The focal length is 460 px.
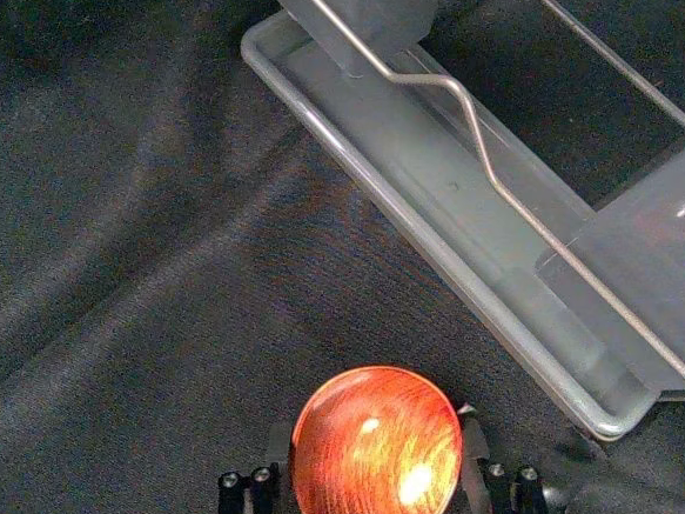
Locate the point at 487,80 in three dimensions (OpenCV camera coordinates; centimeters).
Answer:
(7.5, -9.1, 23.9)

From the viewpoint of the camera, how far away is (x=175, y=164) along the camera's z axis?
0.216m

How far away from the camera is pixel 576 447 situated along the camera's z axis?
18.4cm

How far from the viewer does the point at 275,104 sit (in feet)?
0.752

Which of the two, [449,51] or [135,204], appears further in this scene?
[449,51]

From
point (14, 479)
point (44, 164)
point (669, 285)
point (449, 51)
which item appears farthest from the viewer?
point (449, 51)

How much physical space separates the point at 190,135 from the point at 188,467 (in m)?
0.147

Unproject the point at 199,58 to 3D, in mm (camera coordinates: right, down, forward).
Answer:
(-72, -100, 234)

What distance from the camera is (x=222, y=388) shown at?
18.6 cm

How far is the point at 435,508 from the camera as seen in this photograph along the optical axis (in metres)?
0.146

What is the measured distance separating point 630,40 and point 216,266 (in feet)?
0.838

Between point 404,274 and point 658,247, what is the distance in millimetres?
103

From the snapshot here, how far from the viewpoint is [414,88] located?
220mm

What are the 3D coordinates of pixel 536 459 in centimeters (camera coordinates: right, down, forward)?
(7.8, 8.1, 18.3)

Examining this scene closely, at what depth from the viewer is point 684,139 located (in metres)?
0.236

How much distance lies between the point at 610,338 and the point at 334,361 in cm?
10.1

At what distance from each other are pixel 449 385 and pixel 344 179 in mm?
103

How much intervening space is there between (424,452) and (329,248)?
93 millimetres

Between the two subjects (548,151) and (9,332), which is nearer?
(9,332)

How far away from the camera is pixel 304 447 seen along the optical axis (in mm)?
153

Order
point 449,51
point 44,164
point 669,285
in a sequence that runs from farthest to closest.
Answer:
1. point 449,51
2. point 44,164
3. point 669,285

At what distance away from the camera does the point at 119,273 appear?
200 mm
